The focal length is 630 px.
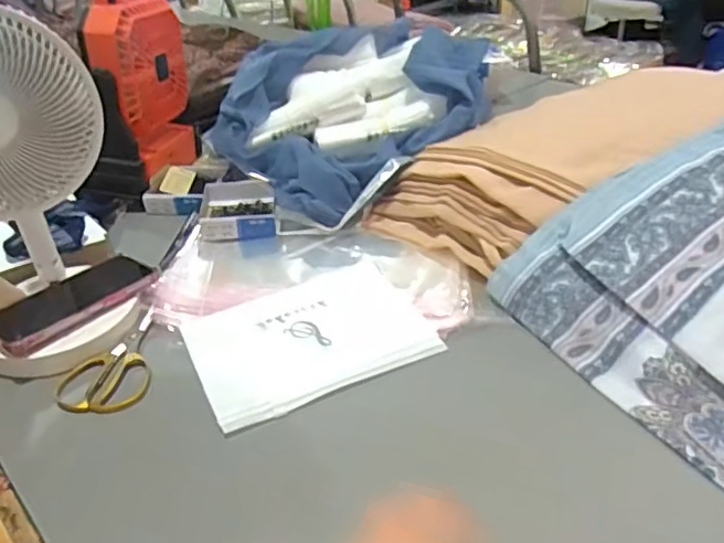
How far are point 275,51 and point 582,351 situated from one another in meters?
0.701

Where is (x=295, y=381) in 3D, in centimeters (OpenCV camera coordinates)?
(-6.2, 10.3, 59.1)

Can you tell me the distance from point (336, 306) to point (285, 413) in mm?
157

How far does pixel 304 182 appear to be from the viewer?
2.670 ft

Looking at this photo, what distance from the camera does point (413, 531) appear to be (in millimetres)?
391

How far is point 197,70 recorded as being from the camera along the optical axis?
4.006 feet

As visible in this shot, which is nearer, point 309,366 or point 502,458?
point 502,458

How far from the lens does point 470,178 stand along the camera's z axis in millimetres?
748

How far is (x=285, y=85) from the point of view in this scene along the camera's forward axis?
3.294ft

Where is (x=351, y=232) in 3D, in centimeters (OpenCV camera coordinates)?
(-1.4, -5.1, 82.3)

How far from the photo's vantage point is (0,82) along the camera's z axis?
1.883 feet

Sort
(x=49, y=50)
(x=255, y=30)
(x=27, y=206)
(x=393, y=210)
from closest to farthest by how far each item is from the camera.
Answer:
1. (x=49, y=50)
2. (x=27, y=206)
3. (x=393, y=210)
4. (x=255, y=30)

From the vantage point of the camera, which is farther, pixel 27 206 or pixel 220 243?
pixel 220 243

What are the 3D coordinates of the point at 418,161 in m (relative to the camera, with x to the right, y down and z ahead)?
(0.074, -0.142, 0.816)

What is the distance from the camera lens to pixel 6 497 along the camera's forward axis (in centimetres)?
52.2

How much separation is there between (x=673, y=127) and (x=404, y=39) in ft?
1.673

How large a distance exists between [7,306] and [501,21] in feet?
5.301

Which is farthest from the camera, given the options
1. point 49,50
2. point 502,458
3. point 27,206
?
point 27,206

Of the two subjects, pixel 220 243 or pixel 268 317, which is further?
pixel 220 243

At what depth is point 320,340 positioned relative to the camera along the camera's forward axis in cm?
64.1

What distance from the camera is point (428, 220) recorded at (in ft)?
2.578

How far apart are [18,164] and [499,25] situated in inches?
61.36

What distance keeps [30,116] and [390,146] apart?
424 millimetres
